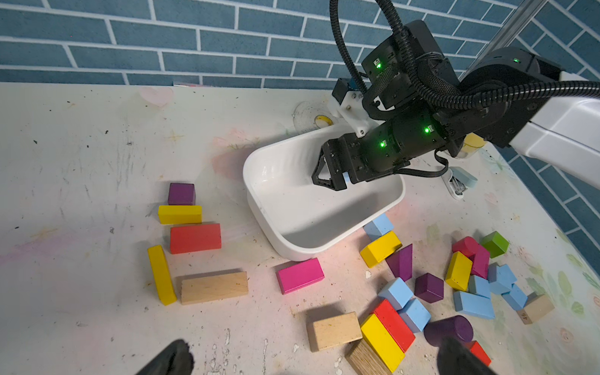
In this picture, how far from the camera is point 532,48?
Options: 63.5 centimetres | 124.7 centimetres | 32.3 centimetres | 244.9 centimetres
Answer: 63.5 centimetres
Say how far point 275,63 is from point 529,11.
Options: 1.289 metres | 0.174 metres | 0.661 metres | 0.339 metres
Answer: 0.661 metres
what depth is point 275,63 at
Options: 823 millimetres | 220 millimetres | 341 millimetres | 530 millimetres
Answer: 530 millimetres
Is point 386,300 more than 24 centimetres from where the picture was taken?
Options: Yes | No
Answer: Yes
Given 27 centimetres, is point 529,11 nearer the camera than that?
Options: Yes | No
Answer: No
